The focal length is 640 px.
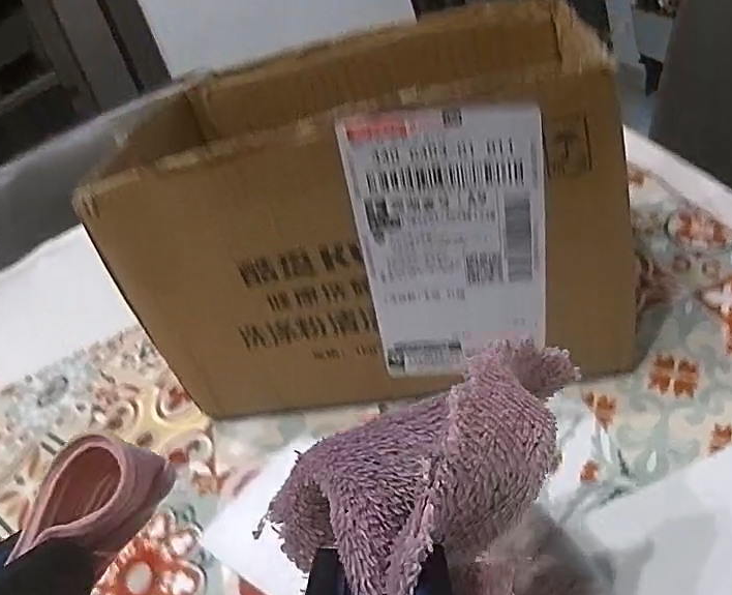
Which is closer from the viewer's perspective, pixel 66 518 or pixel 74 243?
pixel 66 518

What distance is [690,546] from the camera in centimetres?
20.2

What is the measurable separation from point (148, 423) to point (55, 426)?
0.284 ft

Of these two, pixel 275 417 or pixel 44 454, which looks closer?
pixel 275 417

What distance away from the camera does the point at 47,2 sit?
1414 mm

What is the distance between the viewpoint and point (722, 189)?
0.375 metres

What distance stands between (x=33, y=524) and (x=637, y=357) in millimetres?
265

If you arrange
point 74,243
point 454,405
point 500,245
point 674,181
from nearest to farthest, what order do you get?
point 454,405, point 500,245, point 674,181, point 74,243

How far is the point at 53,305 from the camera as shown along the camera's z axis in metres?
0.555

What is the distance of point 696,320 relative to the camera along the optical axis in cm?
29.7

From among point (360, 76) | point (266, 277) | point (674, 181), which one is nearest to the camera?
point (266, 277)

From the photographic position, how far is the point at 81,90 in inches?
61.37

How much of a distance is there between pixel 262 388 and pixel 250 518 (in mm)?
68

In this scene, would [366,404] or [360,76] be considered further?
[360,76]

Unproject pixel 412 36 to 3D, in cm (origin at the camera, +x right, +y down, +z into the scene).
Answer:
(2.5, -14.5, 33.3)

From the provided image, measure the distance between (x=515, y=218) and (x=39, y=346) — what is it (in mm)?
428

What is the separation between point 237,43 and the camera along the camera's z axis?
1.374 meters

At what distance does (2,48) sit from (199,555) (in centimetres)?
370.0

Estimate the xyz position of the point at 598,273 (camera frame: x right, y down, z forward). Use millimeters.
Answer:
(94, -12, 248)

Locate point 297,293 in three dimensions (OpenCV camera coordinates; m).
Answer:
(-0.029, -0.002, 0.274)

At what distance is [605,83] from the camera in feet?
0.658

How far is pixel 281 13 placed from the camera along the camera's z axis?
53.51 inches

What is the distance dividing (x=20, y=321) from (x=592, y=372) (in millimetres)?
519
